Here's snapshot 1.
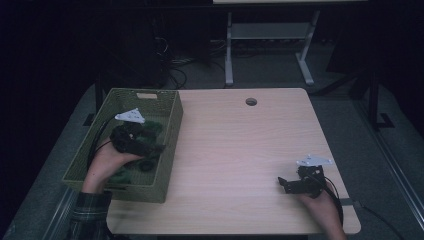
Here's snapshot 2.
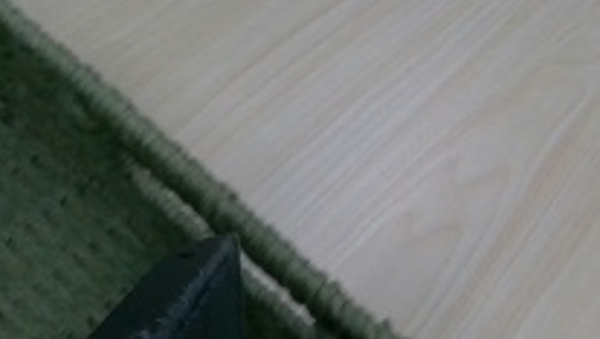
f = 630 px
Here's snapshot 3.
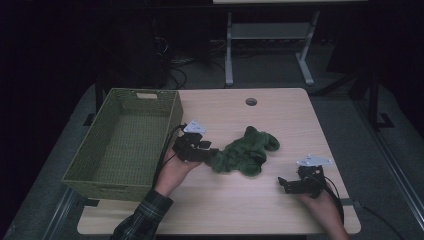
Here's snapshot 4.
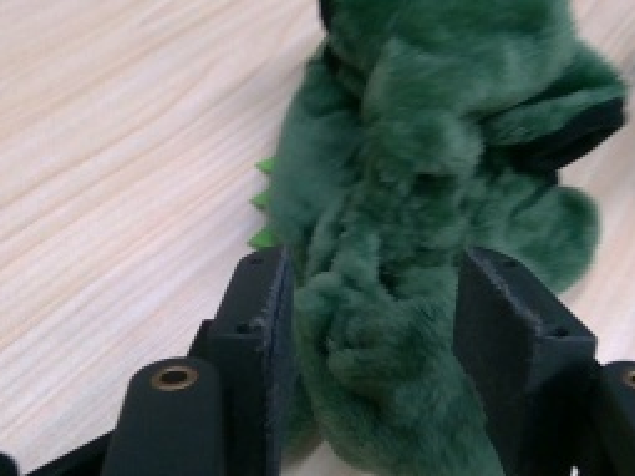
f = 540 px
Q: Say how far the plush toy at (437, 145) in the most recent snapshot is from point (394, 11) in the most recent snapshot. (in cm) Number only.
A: 5.4
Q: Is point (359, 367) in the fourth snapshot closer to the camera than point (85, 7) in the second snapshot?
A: Yep.
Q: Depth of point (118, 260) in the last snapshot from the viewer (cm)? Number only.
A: 22.2
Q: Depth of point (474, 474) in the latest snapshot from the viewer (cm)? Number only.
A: 15.0
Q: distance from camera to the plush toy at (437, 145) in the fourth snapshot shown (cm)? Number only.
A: 18.7
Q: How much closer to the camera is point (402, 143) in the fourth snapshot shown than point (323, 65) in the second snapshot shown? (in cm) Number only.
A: 14.5
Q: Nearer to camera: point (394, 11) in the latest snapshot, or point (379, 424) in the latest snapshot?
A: point (379, 424) in the latest snapshot
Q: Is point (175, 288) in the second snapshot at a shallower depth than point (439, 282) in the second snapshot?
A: Yep.
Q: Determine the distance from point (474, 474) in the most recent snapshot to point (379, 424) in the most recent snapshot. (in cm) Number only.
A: 3.0
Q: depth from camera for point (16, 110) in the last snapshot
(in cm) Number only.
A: 25.8
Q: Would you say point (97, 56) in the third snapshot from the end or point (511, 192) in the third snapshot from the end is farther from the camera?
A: point (97, 56) in the third snapshot from the end
